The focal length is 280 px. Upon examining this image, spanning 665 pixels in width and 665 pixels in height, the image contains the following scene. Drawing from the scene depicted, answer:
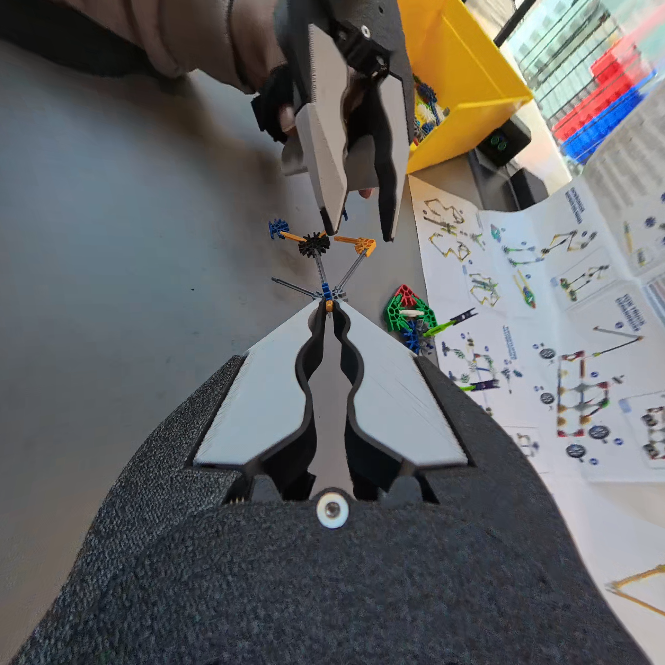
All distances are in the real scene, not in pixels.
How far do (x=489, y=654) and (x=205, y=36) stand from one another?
30.9 centimetres

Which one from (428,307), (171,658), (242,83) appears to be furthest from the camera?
(428,307)

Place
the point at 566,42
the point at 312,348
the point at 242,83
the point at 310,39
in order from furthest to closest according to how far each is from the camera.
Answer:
the point at 566,42
the point at 242,83
the point at 310,39
the point at 312,348

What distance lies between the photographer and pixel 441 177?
415 millimetres

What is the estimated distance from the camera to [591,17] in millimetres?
3540

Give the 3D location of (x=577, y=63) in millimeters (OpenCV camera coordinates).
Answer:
(3218, -3527, 3664)

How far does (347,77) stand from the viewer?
158 mm

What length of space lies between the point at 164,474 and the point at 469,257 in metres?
0.398

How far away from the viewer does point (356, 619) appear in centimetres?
4.0

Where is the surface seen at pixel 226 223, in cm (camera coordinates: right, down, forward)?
(-8.4, -8.6, 22.1)

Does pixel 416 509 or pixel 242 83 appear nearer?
pixel 416 509

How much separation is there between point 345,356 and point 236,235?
6.54 inches

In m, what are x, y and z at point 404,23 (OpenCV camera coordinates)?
(0.105, -0.452, 0.408)

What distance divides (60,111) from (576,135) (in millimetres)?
5432

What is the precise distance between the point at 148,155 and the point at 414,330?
26.1cm

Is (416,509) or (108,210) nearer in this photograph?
(416,509)

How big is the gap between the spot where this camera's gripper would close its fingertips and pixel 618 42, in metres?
5.632

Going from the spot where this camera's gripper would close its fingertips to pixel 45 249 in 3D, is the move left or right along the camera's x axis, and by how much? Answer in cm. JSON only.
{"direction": "left", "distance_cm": 16.6}

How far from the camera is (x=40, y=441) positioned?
133 mm

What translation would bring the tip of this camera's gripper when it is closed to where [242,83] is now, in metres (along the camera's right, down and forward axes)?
(-0.070, -0.178, 0.063)

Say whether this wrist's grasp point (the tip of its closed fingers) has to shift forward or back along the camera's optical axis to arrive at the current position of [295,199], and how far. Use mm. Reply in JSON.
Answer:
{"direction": "forward", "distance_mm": 112}

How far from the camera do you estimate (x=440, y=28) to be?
1.444 feet

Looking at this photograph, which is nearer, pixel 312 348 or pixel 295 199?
pixel 312 348

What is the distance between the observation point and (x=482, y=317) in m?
0.338

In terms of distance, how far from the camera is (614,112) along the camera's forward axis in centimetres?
333.4

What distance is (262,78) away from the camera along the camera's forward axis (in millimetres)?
204

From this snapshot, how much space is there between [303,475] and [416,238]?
0.281 meters
